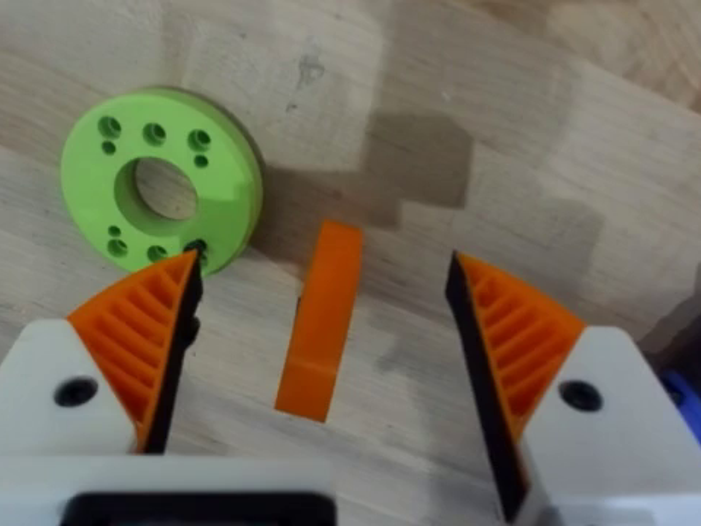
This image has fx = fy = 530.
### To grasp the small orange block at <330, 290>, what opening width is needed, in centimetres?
2.0 cm.

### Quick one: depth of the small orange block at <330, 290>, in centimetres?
20.7 cm.

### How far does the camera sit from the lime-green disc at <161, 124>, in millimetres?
219 mm.

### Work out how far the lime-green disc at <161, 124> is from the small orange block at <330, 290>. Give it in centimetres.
9.7 cm.

